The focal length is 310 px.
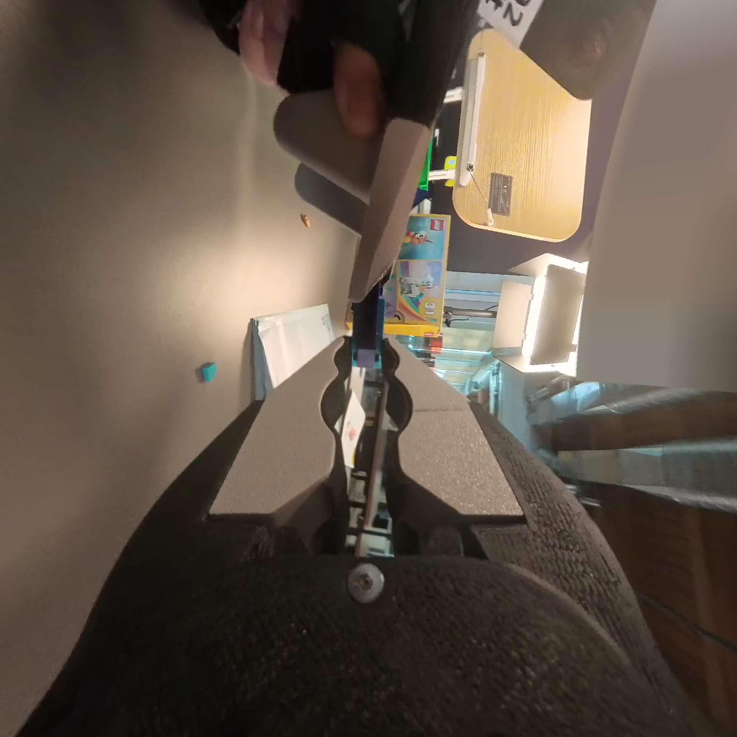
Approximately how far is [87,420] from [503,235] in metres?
2.245

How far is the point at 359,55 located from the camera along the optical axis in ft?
0.342

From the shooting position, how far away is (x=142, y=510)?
0.434 feet

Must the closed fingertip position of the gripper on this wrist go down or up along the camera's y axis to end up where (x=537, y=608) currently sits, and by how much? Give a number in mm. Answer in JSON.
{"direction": "down", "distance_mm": 50}

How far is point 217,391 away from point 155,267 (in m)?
0.073

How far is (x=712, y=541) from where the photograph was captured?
2319 millimetres

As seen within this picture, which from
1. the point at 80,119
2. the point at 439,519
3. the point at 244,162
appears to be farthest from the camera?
the point at 244,162

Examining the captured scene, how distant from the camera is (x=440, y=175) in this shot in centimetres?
54.7

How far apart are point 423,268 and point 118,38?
0.405 m

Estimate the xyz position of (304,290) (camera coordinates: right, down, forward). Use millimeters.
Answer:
(-60, -74, 292)

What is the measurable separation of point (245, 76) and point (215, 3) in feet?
0.154

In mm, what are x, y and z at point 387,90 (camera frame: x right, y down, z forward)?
(7, -100, 111)

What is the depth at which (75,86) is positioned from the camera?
0.093m

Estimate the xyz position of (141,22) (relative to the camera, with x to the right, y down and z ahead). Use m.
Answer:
(-0.081, -0.124, 0.111)

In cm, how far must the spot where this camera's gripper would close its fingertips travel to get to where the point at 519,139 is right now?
59.8

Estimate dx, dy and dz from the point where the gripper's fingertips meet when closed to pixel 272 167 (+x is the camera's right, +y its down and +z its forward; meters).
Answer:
(-0.065, -0.124, 0.059)

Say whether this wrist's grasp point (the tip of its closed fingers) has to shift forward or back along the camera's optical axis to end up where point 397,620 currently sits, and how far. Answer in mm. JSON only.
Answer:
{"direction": "back", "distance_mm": 107}

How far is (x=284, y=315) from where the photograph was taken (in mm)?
248

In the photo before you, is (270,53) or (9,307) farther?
(270,53)

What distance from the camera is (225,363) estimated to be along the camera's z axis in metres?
0.181

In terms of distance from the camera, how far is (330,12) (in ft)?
0.334

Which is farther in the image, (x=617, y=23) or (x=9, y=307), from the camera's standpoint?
(x=617, y=23)

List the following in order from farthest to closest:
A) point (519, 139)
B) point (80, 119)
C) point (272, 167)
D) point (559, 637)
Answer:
point (519, 139) > point (272, 167) > point (80, 119) > point (559, 637)

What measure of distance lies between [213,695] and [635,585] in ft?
15.587

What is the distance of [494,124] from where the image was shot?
20.63 inches

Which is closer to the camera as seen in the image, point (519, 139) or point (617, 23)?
point (617, 23)

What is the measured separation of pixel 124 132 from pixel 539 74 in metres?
0.718
